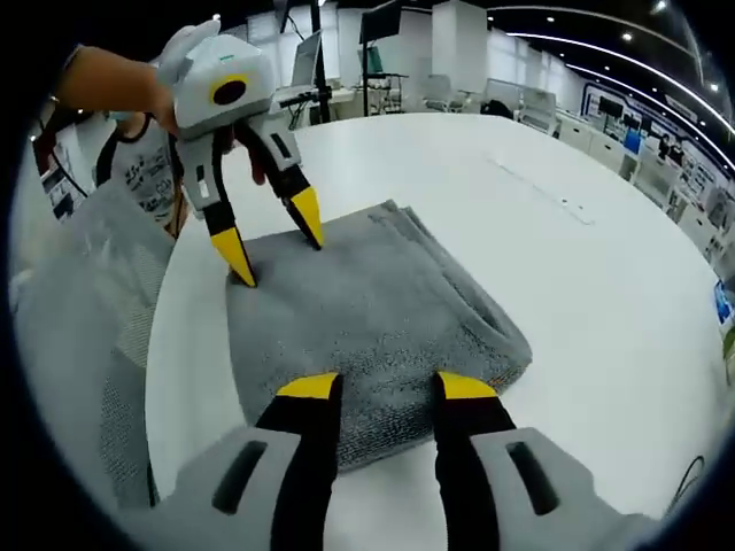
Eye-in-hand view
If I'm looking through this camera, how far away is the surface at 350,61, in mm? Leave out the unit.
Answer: 3247
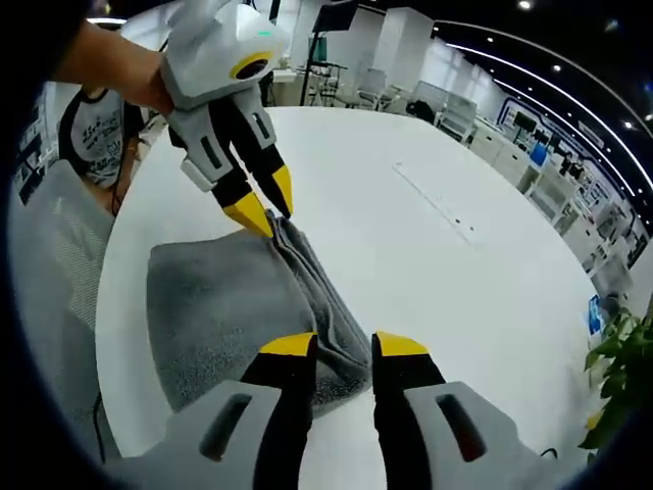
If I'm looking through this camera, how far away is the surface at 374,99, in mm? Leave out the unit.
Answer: 2662
